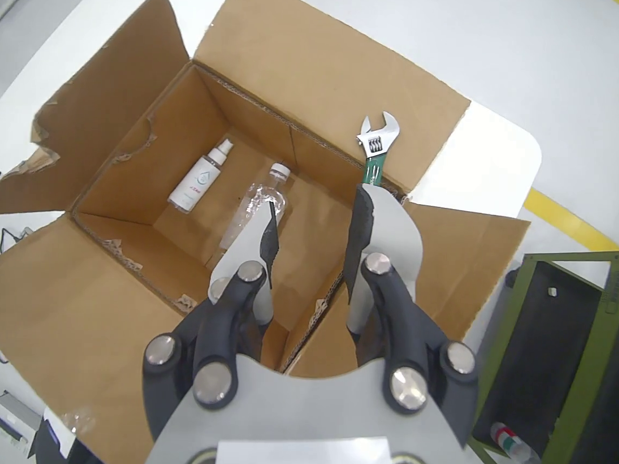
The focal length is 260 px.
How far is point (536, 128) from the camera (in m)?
1.107
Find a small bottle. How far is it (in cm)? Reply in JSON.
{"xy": [507, 438], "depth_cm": 73.2}
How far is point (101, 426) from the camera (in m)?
0.195
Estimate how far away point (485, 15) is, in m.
1.210
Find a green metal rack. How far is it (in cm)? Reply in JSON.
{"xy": [576, 344], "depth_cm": 83.8}
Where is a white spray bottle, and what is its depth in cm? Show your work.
Position in the image: (201, 179)
Opposite edges: (176, 207), (230, 140)
Size in pixels = √((230 − 176)² + (207 − 140)²) = 86 px
Physical size ≈ 13.5 cm
Distance from the camera = focal length × physical size / size in pixels = 260 × 13.5 / 86 = 40.8 cm
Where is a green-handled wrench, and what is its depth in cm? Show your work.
Position in the image: (378, 142)
Opposite edges: (358, 141), (387, 152)
Size in pixels = √((387 − 358)² + (152 − 141)²) = 31 px
Physical size ≈ 3.2 cm
Distance from the camera = focal length × physical size / size in pixels = 260 × 3.2 / 31 = 26.8 cm
